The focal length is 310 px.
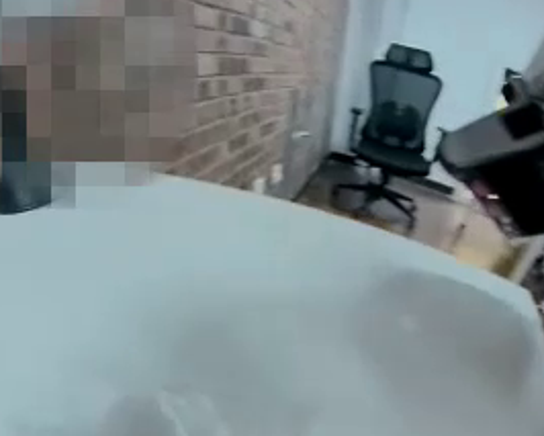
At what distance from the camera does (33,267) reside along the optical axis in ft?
0.593

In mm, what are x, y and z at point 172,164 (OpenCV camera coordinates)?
(-224, -133, 727)

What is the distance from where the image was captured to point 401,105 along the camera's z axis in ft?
7.630

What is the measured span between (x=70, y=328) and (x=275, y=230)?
0.593 feet

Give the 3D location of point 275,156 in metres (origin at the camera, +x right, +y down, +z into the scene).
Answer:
(0.018, -0.281, 1.514)

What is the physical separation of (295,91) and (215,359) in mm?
1643

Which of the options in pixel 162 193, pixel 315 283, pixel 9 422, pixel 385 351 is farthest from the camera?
pixel 162 193

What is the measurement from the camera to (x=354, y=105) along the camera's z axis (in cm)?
300.6

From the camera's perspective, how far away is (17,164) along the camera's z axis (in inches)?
10.02

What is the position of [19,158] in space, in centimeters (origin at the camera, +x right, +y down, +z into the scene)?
(-24.2, -7.9, 25.6)

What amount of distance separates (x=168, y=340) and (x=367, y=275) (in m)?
0.155

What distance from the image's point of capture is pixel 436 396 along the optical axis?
15.0 cm

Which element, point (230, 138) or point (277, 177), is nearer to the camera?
point (230, 138)

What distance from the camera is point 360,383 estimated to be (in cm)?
14.7

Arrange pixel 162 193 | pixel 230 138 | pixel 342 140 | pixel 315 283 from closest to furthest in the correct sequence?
pixel 315 283 → pixel 162 193 → pixel 230 138 → pixel 342 140

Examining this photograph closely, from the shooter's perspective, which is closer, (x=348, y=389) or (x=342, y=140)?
(x=348, y=389)

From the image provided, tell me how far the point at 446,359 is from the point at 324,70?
90.29 inches

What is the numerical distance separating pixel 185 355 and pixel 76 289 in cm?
9.0

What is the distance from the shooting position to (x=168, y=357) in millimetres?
137

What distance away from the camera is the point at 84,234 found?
8.95 inches

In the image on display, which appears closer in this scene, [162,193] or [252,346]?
[252,346]

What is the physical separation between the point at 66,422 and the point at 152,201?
22.9 centimetres

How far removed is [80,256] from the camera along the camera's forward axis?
19.9 cm
